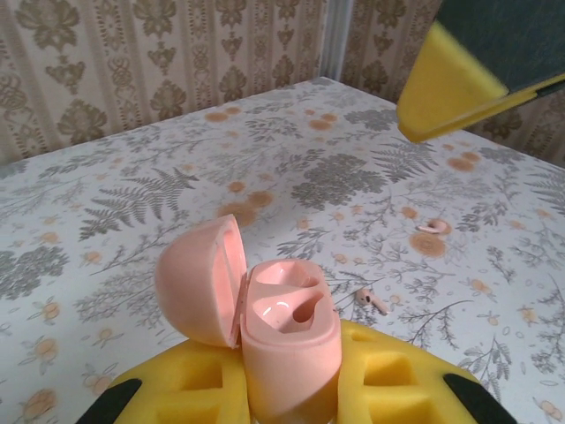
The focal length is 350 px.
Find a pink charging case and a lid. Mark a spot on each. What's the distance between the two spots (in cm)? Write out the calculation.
Pink charging case: pixel (279, 306), depth ≈ 7.6 cm
Lid: pixel (200, 273), depth ≈ 6.2 cm
Difference across the image ≈ 1.7 cm
Depth difference = 7.6 − 6.2 = 1.4 cm
Distance = √(difference across the image² + depth difference²) = √(1.7² + 1.4²) = 2.2 cm
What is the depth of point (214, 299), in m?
0.060
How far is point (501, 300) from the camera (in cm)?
33.3
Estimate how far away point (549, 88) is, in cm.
15.7
